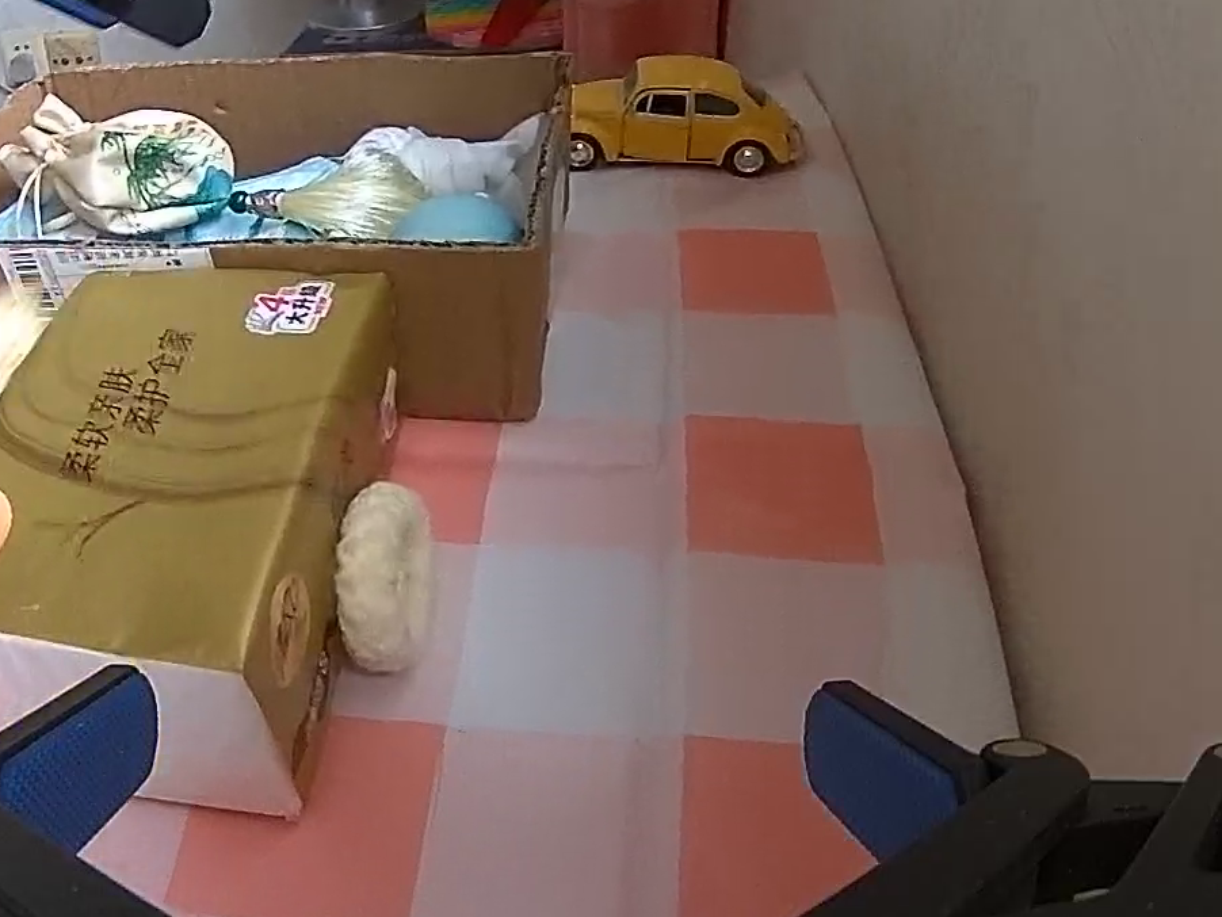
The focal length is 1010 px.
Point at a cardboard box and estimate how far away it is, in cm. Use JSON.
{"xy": [480, 320], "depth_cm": 28.2}
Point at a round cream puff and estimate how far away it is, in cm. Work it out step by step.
Pixel: (385, 557)
Edges: (384, 476), (384, 673)
Size in the image = 673 − 476 = 197 px
Physical size ≈ 4.7 cm
Depth = focal length × physical size ÷ size in the image = 1010 × 4.7 ÷ 197 = 24.1 cm
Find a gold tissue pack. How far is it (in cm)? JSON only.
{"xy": [155, 469], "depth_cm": 21.2}
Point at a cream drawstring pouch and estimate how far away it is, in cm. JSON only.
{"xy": [141, 171], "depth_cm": 32.5}
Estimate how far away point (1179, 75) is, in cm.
16.1
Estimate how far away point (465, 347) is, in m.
0.29
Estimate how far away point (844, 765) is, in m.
0.11
